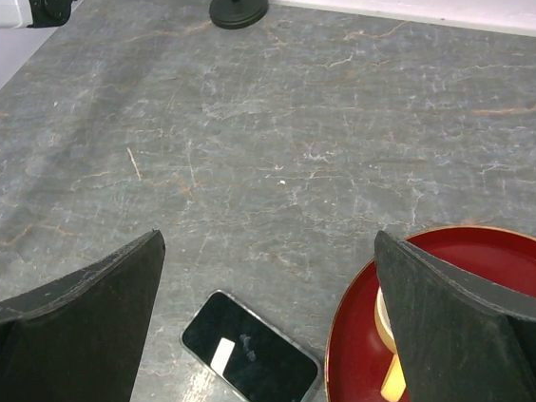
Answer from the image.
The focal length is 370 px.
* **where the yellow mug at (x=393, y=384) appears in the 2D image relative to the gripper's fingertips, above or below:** below
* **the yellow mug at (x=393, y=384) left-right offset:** right 9 cm
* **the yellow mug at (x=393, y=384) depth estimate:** 28 cm
